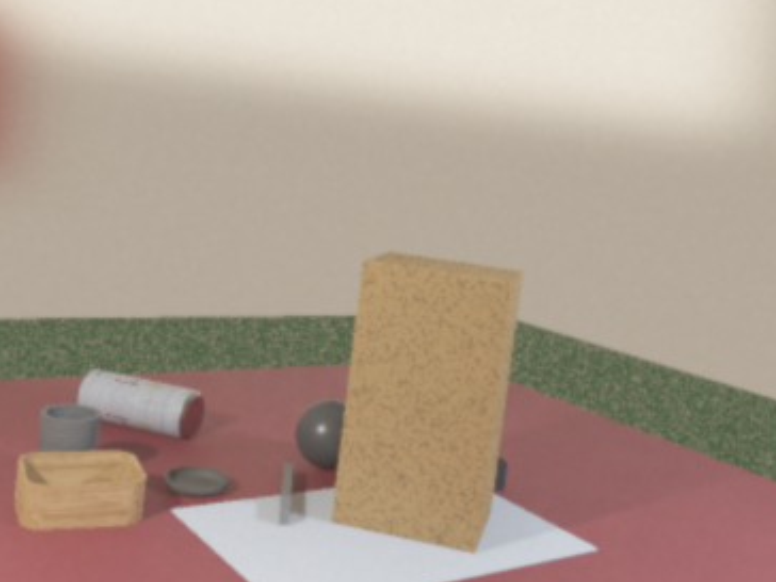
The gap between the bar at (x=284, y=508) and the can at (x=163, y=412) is 5.1 inches.
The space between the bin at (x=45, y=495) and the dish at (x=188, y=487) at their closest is 1.3 inches.
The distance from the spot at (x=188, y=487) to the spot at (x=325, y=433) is 6.1 inches.
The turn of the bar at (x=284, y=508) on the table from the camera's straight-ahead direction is 6 degrees.
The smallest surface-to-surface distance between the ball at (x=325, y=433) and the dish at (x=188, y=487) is 3.7 inches.
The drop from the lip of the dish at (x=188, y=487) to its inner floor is 0.3 inches.
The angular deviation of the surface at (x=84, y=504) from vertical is 0 degrees.
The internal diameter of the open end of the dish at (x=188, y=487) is 2.2 inches.
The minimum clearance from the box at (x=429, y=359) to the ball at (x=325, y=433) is 1.2 inches.
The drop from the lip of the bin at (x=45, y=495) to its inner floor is 1.3 inches.
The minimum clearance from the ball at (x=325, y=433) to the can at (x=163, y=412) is 4.6 inches.
